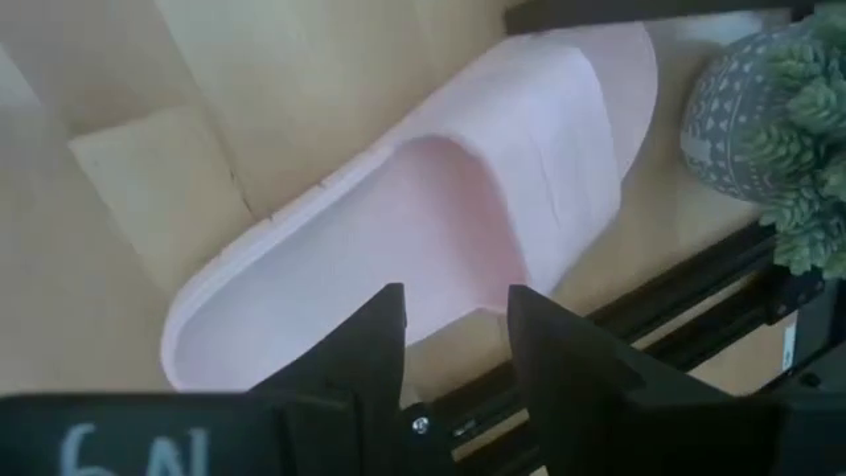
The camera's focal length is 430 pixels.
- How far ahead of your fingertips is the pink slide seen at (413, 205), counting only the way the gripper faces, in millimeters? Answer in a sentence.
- The fingertips would come level with the pink slide seen at (413, 205) after a forward move of 78 mm.
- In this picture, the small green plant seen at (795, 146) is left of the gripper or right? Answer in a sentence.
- Compared with the jaws, the small green plant seen at (795, 146) is off to the right.
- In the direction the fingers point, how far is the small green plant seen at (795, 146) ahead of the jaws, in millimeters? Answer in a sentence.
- To be level with the small green plant seen at (795, 146), the gripper must still advance 81 mm.
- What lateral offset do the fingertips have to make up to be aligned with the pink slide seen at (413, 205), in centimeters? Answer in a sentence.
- Laterally, the pink slide seen at (413, 205) lies away from the gripper tips by 1.4 cm to the left.
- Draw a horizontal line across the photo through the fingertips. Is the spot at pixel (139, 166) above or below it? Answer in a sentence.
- In the photo, the spot at pixel (139, 166) is above the fingertips.
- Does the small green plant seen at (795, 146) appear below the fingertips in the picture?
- No.
